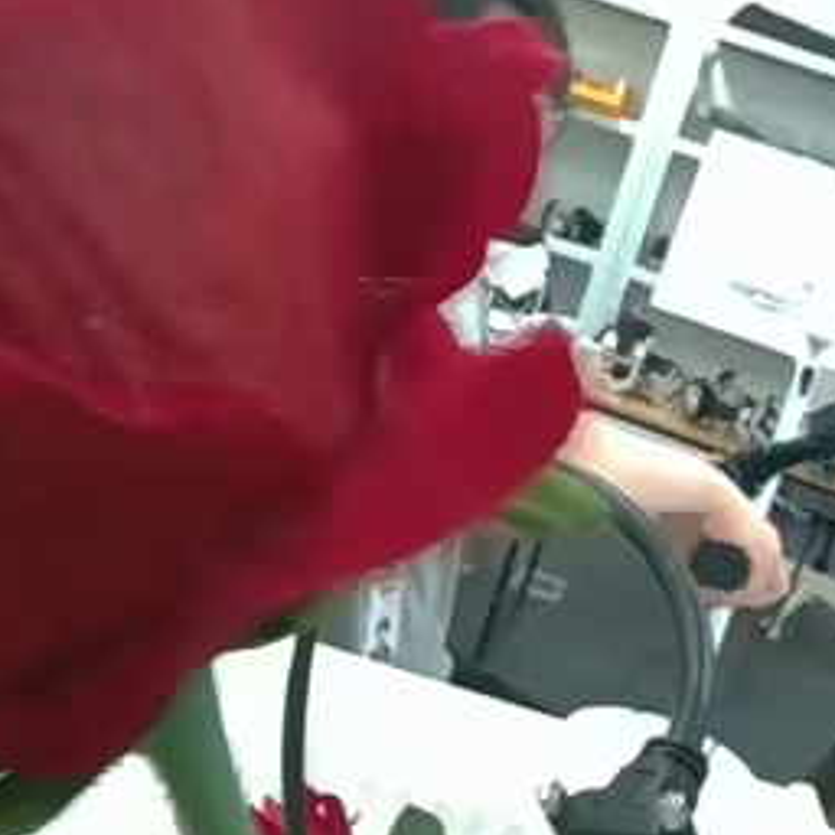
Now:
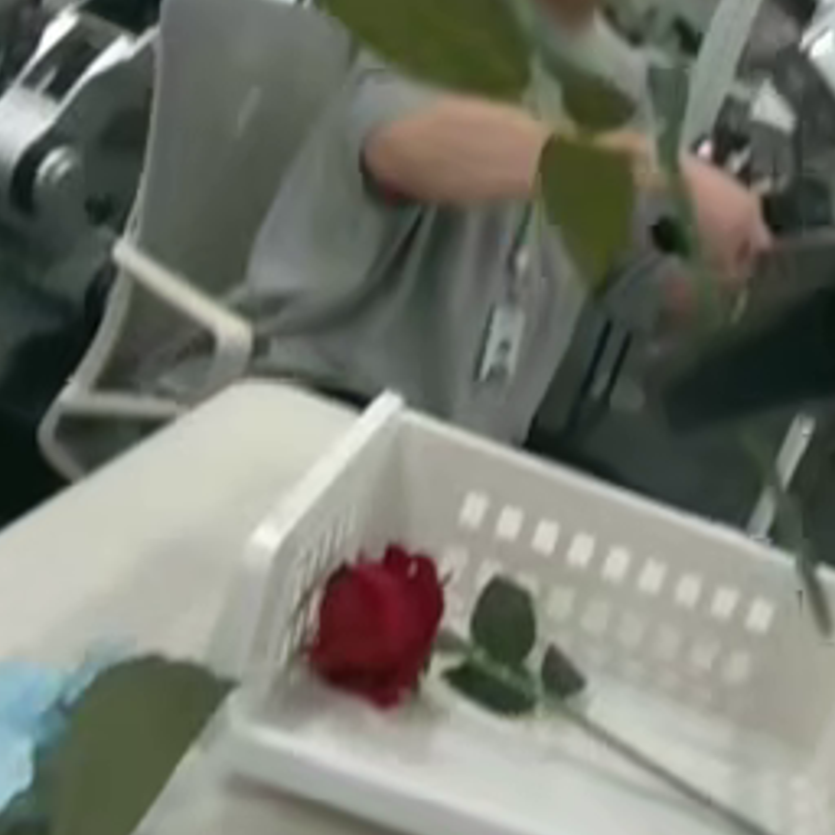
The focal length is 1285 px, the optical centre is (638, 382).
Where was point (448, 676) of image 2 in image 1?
out of view
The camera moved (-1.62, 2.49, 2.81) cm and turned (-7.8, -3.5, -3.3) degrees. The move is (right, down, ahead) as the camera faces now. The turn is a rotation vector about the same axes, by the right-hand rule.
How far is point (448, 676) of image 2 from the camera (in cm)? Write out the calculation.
In image 1: out of view, so can't triangulate
Depth ~ 74.8 cm
